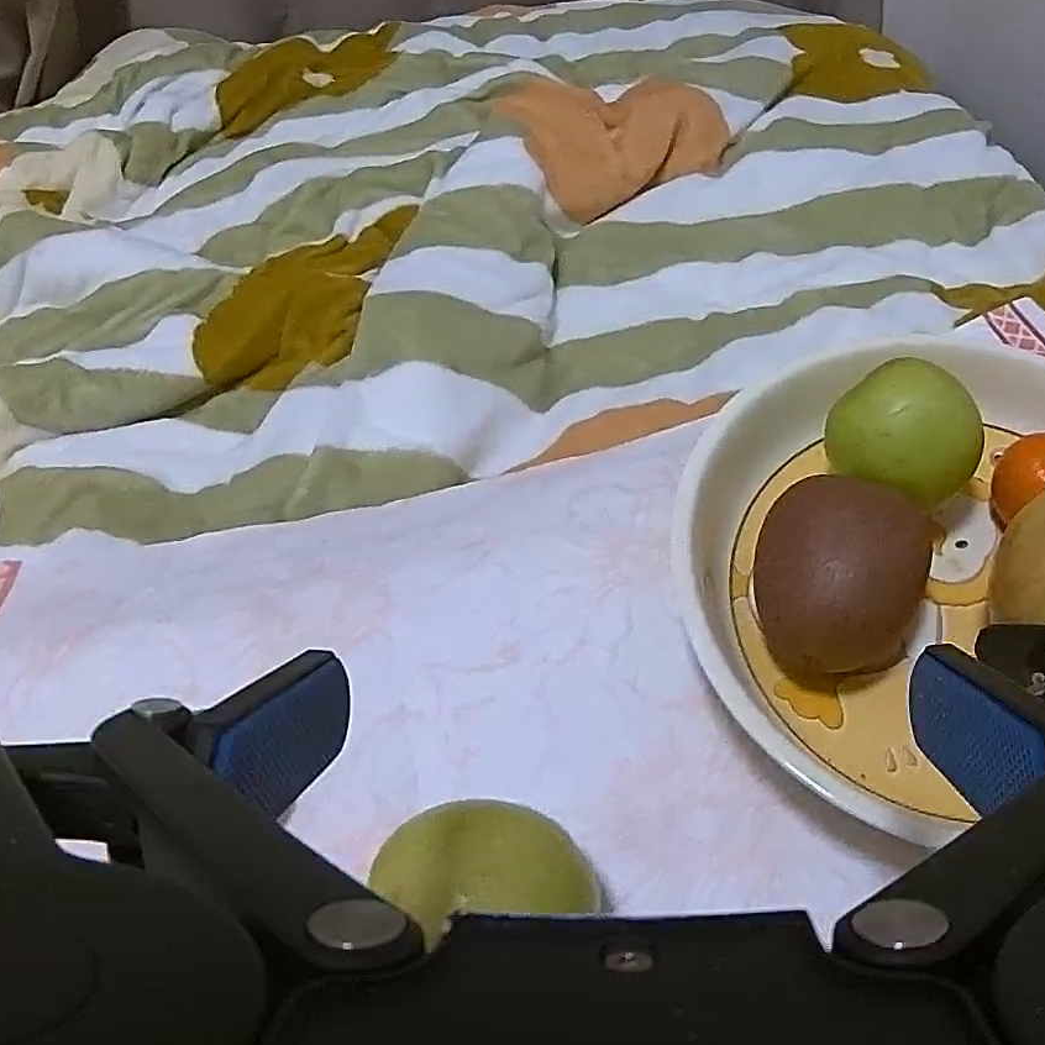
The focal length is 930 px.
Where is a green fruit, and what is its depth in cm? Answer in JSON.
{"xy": [907, 428], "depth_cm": 28.5}
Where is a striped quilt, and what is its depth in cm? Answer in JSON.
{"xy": [213, 288], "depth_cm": 69.4}
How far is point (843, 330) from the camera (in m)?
0.611
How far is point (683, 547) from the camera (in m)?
0.270
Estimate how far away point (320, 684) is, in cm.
12.9
